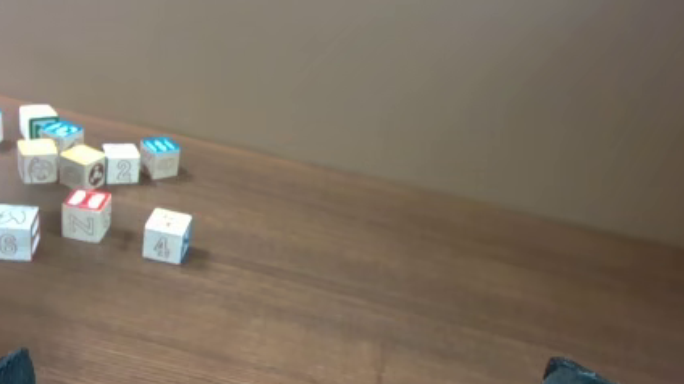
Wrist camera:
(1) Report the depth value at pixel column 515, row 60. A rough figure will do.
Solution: Around 58 centimeters.
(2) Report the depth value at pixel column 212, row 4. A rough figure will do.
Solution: Around 55 centimeters.
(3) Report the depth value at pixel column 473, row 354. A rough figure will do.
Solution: Around 40 centimeters.
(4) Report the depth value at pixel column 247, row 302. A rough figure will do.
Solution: Around 38 centimeters.
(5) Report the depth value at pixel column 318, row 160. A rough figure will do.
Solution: Around 64 centimeters.
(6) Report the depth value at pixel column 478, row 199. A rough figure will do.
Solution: Around 66 centimeters.
